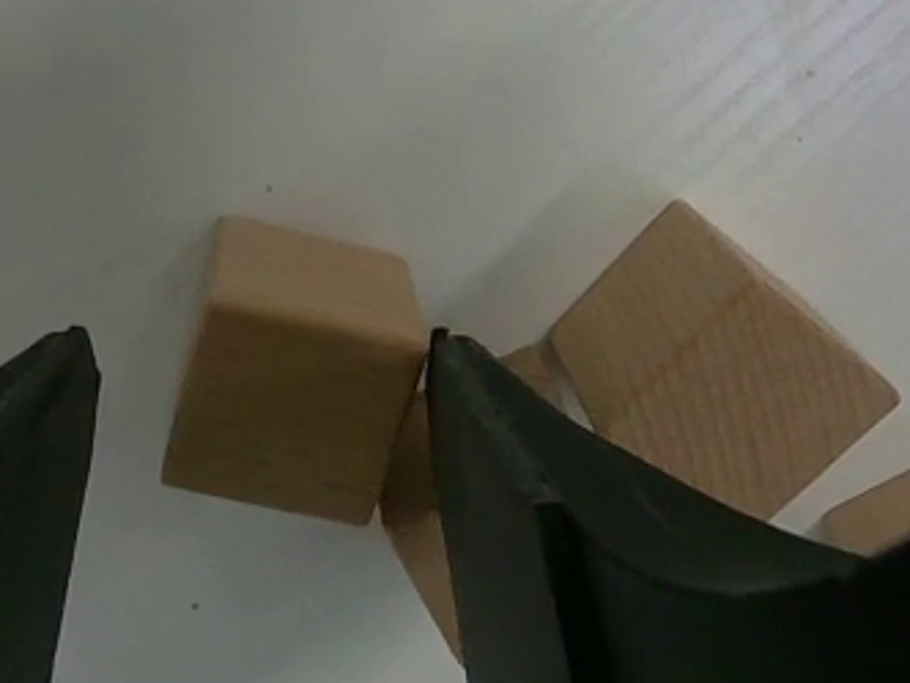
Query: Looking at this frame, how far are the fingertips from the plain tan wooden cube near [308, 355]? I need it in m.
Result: 0.016 metres
